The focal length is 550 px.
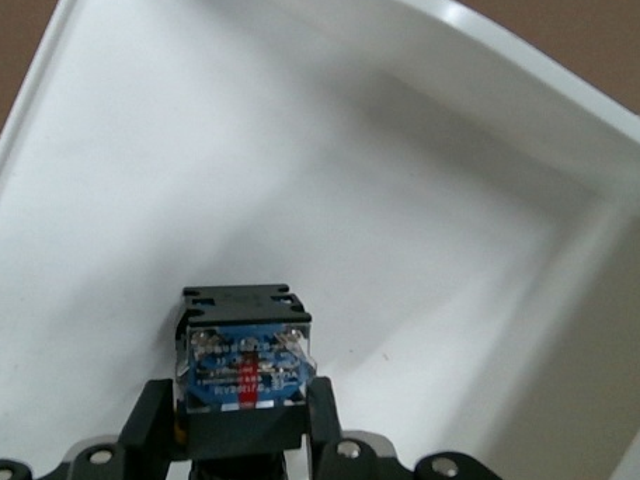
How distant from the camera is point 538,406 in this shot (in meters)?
0.193

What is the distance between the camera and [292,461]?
18.6 centimetres

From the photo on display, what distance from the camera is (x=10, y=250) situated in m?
0.139

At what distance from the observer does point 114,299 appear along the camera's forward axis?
15.9cm

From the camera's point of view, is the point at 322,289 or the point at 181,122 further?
the point at 322,289

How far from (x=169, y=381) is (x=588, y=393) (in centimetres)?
13.3

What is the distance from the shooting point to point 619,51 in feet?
0.917

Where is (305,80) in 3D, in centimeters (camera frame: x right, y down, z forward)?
(-0.5, -4.8, 16.0)

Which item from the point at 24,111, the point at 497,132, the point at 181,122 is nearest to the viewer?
the point at 24,111

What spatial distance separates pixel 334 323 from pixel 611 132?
0.101 metres

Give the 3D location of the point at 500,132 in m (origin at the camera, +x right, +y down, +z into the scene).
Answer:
(0.057, -0.034, 0.175)

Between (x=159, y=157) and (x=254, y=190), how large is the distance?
0.031 m

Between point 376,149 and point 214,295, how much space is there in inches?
2.68

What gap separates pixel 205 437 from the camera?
0.139m

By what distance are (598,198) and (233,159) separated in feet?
0.398

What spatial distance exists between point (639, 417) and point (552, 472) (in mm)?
33

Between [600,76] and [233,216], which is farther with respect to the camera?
[600,76]

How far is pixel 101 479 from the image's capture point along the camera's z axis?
10.6 centimetres

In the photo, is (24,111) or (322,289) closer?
(24,111)

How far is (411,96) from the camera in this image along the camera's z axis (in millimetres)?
168

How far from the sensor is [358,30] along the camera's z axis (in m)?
0.138

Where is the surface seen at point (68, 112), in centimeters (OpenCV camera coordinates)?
(-6.6, -3.3, 13.5)

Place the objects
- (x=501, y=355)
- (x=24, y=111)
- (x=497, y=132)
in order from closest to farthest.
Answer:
(x=24, y=111) → (x=497, y=132) → (x=501, y=355)
